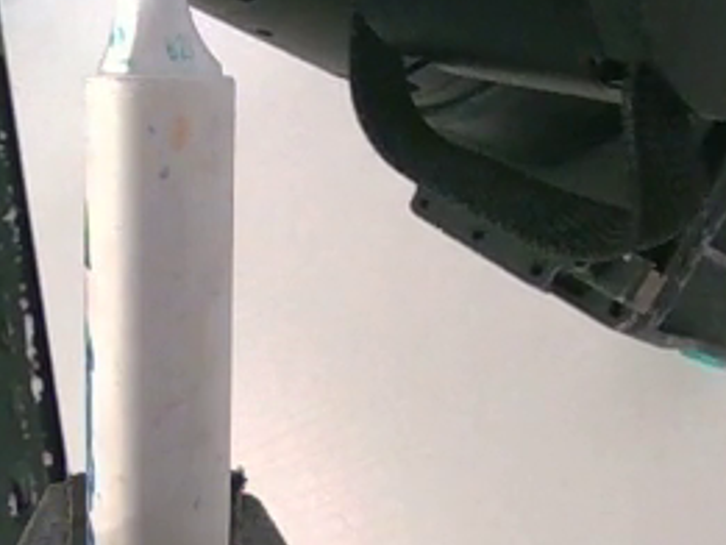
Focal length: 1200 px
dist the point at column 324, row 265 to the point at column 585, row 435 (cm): 11.0
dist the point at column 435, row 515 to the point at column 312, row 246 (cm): 10.8
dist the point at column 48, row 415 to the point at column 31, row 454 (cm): 1.6
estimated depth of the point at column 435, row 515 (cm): 36.5
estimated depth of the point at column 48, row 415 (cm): 43.8
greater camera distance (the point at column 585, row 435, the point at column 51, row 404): point at column 51, row 404
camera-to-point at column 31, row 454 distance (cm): 43.3
